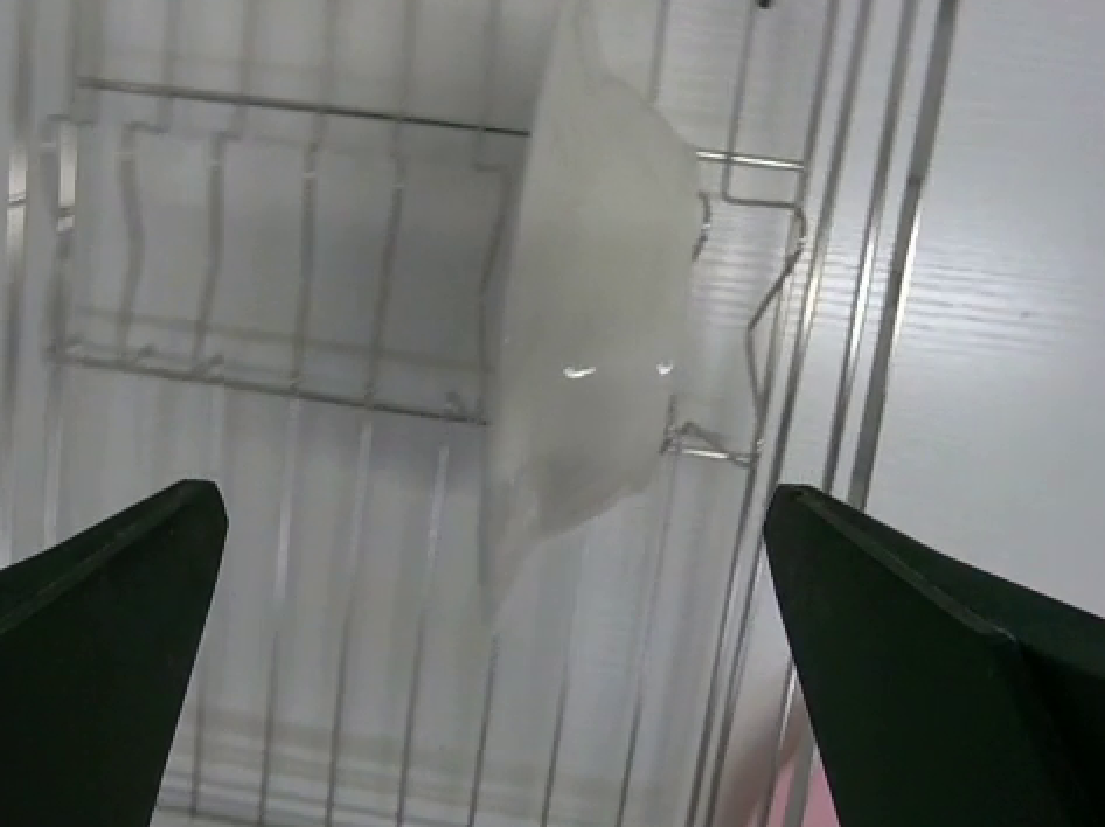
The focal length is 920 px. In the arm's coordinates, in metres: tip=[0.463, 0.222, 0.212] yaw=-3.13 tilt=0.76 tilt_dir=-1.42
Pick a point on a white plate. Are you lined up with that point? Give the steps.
White plate: at (592, 335)
Where the gripper would land, going straight down: (512, 454)
Gap right in the picture: about 0.015 m
Gap up in the picture: about 0.023 m
Picture right, in the arm's axes = (cos(yaw), sin(yaw)) = (cos(-3.13), sin(-3.13)) = (-1.000, -0.012)
Picture up, in the arm's axes = (-sin(yaw), cos(yaw)) = (0.012, -1.000)
Move = gap right * picture right + gap up * picture up = 0.015 * (-1.000, -0.012) + 0.023 * (0.012, -1.000) = (-0.015, -0.023) m
Target = tip + move = (0.463, 0.222) + (-0.015, -0.023) = (0.448, 0.199) m
Distance to move = sqrt((-0.015)^2 + (-0.023)^2) = 0.027 m
Lined up (within 0.02 m)? 0.027 >= 0.02, so no
